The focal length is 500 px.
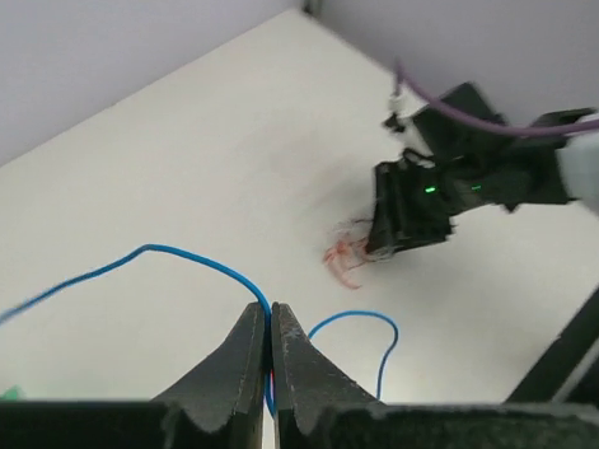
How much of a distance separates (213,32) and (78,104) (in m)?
0.262

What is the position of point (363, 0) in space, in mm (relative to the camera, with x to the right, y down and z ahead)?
(111, -395, 911)

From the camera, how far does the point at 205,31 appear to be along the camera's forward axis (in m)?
0.842

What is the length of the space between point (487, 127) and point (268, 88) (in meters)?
0.472

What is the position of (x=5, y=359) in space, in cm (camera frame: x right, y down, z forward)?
(-34.5, 15.8, 55.6)

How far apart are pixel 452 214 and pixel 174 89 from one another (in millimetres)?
506

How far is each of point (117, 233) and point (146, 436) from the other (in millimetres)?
674

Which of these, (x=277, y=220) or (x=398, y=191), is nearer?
(x=398, y=191)

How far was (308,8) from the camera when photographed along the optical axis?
0.992 m

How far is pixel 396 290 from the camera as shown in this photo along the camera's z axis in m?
0.650

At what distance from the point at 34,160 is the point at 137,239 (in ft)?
0.705

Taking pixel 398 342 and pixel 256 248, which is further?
pixel 256 248

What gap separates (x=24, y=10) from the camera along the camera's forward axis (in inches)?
23.58

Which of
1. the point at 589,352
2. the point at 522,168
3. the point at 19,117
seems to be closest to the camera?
the point at 522,168

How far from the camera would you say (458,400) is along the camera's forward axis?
57.8cm

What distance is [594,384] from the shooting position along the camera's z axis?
1.871ft

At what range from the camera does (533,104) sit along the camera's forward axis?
787 millimetres

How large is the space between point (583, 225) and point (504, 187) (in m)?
0.364

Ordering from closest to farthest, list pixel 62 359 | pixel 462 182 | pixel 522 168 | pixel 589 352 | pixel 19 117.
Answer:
pixel 522 168 → pixel 462 182 → pixel 62 359 → pixel 589 352 → pixel 19 117

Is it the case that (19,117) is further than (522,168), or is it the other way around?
(19,117)

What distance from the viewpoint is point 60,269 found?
0.626 metres

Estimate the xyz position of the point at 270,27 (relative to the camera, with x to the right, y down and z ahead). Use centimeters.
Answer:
(-5.5, -35.8, 92.8)

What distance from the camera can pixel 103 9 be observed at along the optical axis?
26.68 inches
